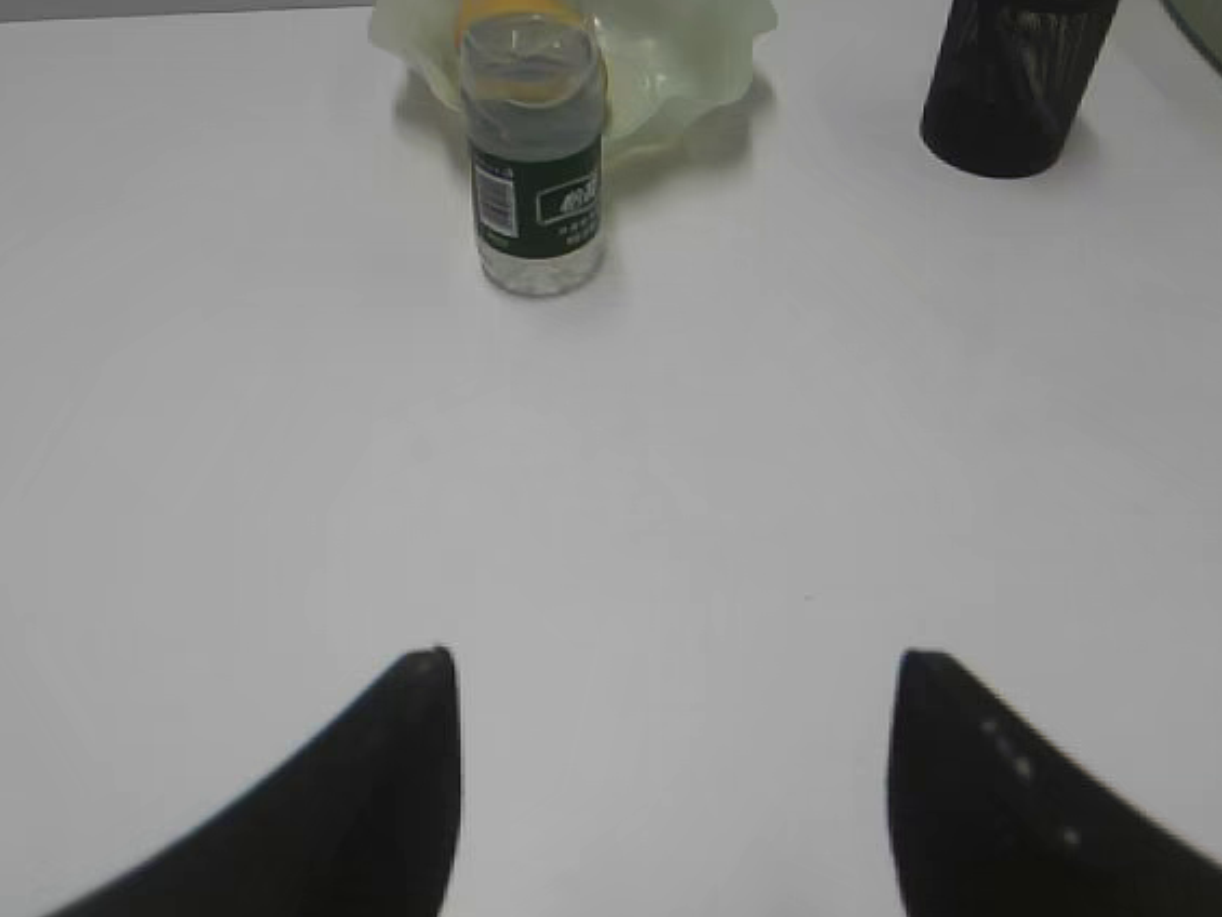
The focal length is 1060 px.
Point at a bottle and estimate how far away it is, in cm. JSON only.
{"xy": [530, 57], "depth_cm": 42.3}
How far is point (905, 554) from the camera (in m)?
0.414
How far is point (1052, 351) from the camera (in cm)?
48.9
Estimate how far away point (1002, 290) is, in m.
0.514
